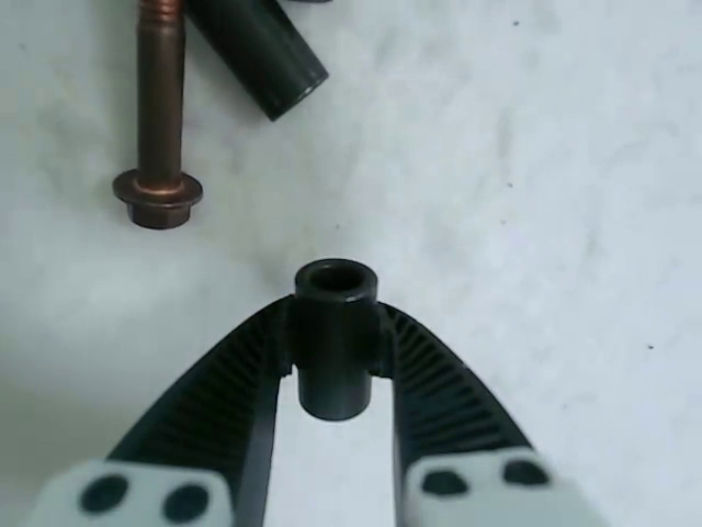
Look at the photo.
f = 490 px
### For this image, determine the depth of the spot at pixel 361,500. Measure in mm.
Approx. 175 millimeters

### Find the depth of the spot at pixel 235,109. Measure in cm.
Approx. 13.4 centimeters

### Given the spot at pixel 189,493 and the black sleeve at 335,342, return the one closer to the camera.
The spot at pixel 189,493

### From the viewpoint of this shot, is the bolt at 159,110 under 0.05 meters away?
No

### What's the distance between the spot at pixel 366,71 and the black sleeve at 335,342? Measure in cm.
Approx. 7.3 centimeters

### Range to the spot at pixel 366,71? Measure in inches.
Approx. 5.3 inches

